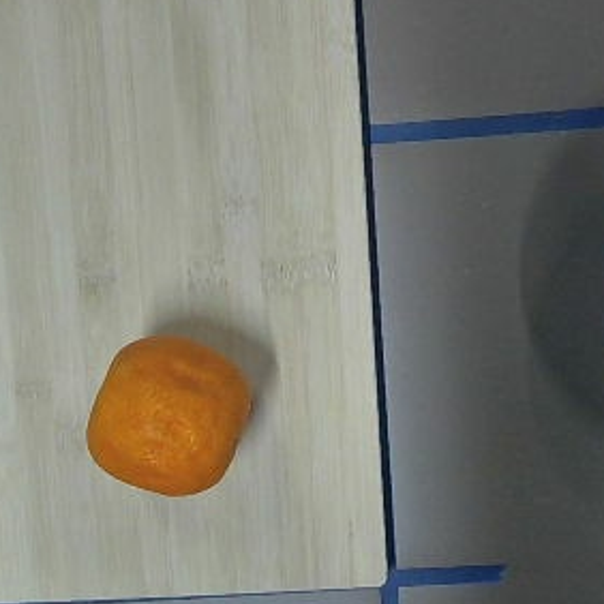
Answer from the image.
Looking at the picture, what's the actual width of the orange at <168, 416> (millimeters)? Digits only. 69
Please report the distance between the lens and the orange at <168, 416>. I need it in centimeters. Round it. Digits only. 45
